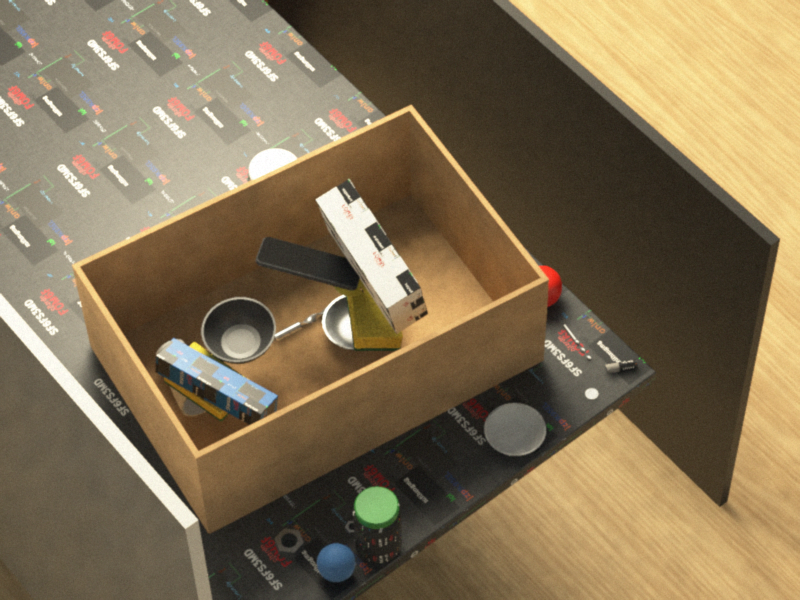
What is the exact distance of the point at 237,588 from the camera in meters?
3.395

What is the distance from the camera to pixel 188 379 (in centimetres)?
345.4

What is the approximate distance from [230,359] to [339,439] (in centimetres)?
22.0

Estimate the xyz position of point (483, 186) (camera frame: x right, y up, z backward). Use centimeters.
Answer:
(15.6, 21.2, -427.7)

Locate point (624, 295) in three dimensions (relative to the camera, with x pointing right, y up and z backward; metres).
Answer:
(0.397, 0.008, -4.048)

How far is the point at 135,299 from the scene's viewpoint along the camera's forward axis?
3.606 meters

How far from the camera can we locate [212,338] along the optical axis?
3539 millimetres

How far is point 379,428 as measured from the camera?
349.3cm

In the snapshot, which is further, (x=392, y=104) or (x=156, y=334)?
(x=392, y=104)

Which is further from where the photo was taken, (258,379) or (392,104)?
(392,104)

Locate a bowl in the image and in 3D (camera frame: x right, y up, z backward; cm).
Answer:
[515,429], at (17.9, -20.0, -354.1)

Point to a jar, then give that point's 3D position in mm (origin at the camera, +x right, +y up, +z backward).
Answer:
(377, 525), at (-33, -327, -3321)

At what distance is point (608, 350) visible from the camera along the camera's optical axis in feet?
11.900

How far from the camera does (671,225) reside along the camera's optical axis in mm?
3767

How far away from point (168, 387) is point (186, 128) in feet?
1.728

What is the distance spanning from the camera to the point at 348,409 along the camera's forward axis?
133.85 inches

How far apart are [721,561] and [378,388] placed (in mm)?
1019

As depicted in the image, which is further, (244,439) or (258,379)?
(258,379)

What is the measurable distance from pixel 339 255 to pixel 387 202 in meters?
0.128
